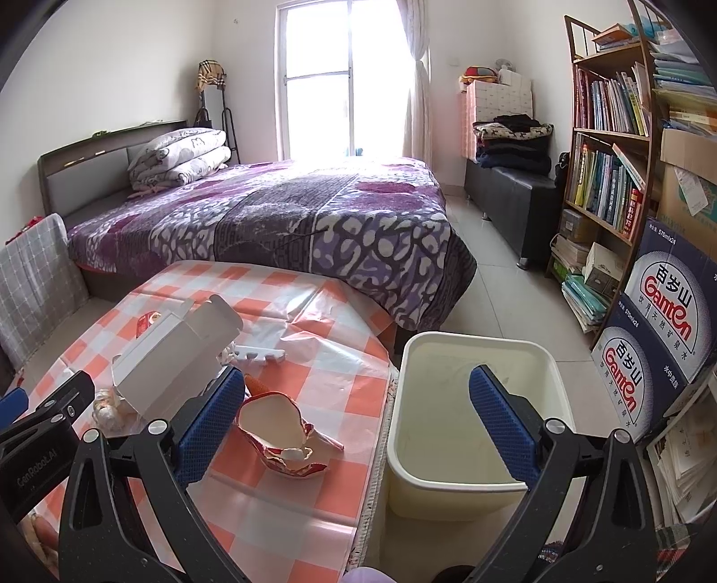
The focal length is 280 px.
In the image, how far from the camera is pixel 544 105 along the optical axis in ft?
3.960

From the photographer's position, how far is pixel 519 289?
966mm

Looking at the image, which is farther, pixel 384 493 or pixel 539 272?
pixel 539 272

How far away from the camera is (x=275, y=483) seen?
204 millimetres

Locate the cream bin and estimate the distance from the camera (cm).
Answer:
(475, 489), 18.8 cm

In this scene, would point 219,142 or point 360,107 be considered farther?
point 360,107

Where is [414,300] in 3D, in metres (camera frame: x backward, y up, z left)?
(-0.512, -0.014, -0.104)

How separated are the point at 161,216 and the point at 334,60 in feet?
7.547

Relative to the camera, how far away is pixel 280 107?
219.3 centimetres

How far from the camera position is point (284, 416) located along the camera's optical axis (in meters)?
0.197

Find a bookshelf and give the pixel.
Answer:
[619, 157]

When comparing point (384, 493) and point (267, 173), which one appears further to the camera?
point (267, 173)

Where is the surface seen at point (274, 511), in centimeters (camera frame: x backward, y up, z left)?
(-17.8, -19.2, 7.4)

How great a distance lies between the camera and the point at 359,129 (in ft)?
7.514

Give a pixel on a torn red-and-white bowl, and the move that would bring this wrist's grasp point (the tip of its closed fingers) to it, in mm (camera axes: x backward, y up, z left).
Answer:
[278,431], offset (-60, -70, 63)

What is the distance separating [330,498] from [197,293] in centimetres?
42.7

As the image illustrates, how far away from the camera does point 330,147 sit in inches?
96.22

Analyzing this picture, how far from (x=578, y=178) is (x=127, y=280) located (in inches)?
68.90

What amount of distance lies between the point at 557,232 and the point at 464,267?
74.2 centimetres

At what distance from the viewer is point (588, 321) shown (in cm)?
63.6
